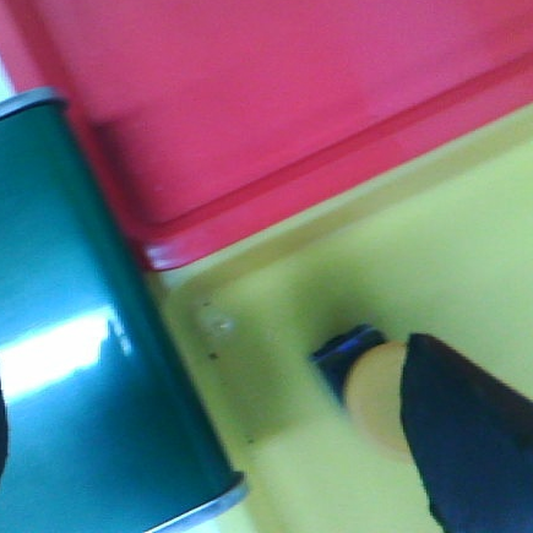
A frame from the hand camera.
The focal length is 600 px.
### Does the hand's line of travel pass the yellow button at (375, 390) at a distance of 0.05 meters or less?
Options: Yes | No
No

### Does the hand's line of travel pass the red tray at (299, 81) at a distance of 0.025 meters or less?
Options: Yes | No
No

### Along the approach axis only, how far from the fingertips to the yellow button at (375, 390)?
Options: 0.086 meters | 0.180 meters
0.086 meters

### From the fingertips, how far forward (along the gripper axis) is the red tray at (299, 81)?
Options: 0.354 meters | 0.184 meters | 0.095 meters | 0.049 meters
0.184 meters

